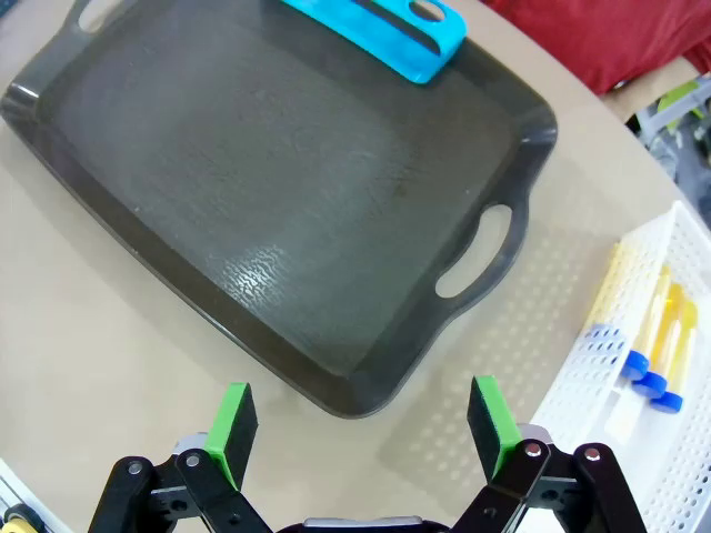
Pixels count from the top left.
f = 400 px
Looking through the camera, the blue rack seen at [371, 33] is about twenty-seven centimetres away.
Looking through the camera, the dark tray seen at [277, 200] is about twenty-six centimetres away.
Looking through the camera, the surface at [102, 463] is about twenty-two centimetres away.
